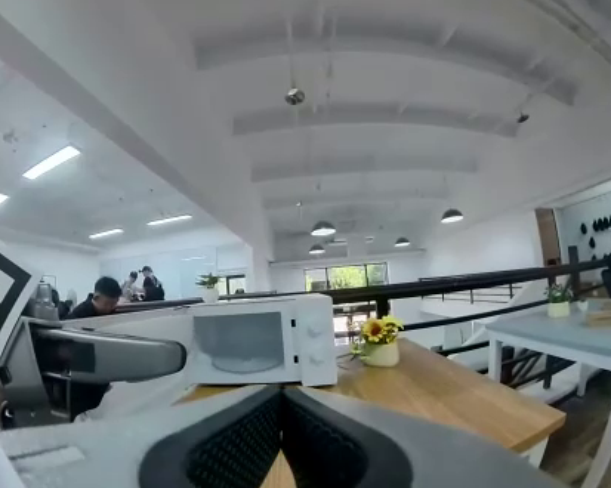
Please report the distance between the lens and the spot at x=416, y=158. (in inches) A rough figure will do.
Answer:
Close to 189 in.
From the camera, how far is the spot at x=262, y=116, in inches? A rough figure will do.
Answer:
The spot at x=262, y=116 sits about 134 in away.
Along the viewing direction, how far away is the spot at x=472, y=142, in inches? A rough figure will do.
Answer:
The spot at x=472, y=142 sits about 160 in away.
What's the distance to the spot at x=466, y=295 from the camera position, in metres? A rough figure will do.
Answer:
5.73 m.
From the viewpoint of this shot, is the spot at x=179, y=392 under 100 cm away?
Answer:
yes
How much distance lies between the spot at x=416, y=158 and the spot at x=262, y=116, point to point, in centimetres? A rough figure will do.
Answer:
roughly 342 cm
